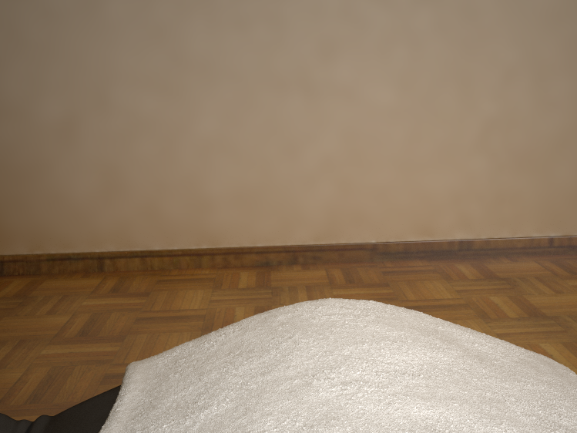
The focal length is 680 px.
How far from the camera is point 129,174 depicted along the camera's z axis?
330 cm

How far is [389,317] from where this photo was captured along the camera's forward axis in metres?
1.12

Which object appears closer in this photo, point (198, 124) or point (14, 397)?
point (14, 397)

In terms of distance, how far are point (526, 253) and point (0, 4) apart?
2806 mm

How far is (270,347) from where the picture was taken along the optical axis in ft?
3.37

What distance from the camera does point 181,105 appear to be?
324cm

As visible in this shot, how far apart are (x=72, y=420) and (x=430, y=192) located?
2.51m

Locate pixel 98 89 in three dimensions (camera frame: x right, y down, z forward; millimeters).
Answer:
(-893, -597, 3216)

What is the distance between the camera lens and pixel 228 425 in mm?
832

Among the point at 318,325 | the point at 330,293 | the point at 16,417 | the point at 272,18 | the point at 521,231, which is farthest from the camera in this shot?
the point at 521,231

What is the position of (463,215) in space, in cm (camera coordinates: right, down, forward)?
(88, -1, 340)

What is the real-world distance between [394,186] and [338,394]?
2.59m

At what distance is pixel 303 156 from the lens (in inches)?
130

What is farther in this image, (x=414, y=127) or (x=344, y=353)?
(x=414, y=127)

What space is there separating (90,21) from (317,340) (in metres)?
2.60

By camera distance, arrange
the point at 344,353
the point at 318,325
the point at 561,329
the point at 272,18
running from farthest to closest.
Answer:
the point at 272,18, the point at 561,329, the point at 318,325, the point at 344,353

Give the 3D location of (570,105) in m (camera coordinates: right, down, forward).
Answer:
(1.41, -0.55, 3.31)

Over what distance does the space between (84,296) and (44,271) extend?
49 centimetres

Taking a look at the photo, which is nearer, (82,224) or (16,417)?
(16,417)

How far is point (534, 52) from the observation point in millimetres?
3252

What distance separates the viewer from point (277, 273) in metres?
3.26

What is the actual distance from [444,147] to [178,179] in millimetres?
1316

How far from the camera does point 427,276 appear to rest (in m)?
3.12
